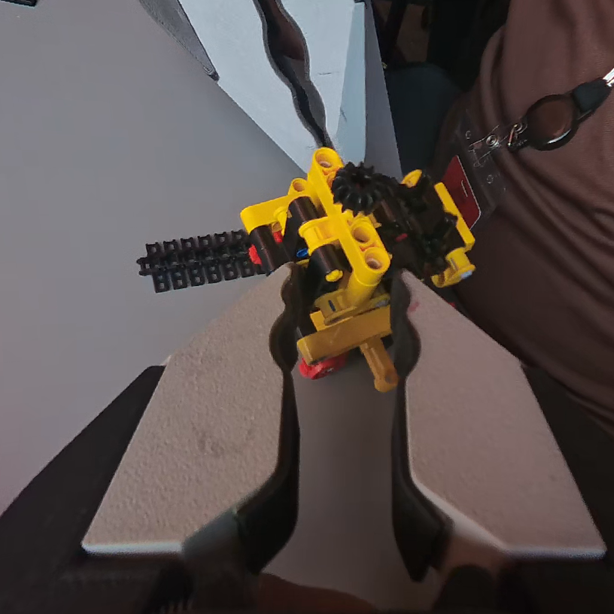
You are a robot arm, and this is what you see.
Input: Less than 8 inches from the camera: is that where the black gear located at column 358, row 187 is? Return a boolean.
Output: true
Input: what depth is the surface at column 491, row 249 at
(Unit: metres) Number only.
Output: 0.325
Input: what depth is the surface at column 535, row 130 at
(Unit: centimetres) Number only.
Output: 28.1
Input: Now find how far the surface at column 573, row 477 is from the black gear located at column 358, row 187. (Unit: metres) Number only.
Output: 0.101
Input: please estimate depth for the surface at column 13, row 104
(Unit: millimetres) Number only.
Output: 217
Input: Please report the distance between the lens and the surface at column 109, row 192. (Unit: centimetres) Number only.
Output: 20.4
